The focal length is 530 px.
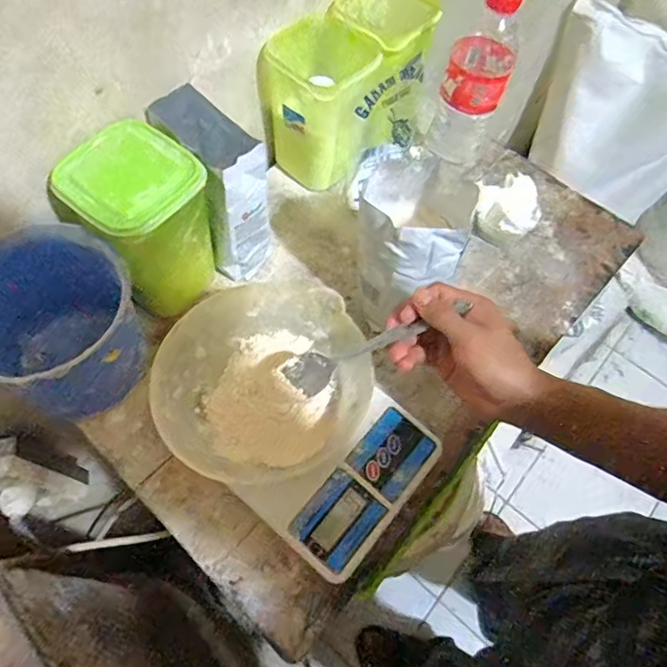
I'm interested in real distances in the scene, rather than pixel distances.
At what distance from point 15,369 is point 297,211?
334mm

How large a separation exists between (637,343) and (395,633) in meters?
1.071

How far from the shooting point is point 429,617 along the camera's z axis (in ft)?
3.944

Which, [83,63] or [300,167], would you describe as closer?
[83,63]

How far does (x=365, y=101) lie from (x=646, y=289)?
1.346 m

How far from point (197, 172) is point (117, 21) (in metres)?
0.120

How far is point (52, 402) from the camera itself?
1.500 feet

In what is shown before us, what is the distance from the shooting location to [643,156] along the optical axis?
1.224 metres

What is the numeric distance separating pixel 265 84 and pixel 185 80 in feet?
0.332

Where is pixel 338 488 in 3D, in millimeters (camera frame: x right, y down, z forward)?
(4, 131, 451)

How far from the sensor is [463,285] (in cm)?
58.5

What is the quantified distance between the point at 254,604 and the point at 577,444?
284 mm

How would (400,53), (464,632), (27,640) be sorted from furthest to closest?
(464,632), (400,53), (27,640)

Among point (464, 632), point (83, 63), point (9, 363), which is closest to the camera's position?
point (83, 63)

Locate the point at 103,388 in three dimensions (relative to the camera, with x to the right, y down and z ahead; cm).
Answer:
(-20.4, 4.9, 47.3)

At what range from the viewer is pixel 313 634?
0.415 metres

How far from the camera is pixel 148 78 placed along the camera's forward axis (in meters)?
0.452

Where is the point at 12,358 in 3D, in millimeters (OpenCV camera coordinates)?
(-296, 23, 490)

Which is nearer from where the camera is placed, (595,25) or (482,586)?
(595,25)

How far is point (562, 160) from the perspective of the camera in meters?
1.301

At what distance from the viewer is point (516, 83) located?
3.917 ft

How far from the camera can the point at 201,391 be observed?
1.526ft
